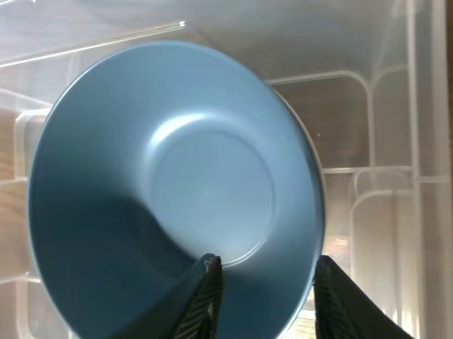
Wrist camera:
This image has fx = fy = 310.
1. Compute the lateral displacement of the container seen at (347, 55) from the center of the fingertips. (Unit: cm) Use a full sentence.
The sideways correction needed to align the end effector with the container seen at (347, 55) is 5.8 centimetres right.
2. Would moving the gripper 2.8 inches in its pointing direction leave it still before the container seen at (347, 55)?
Yes.
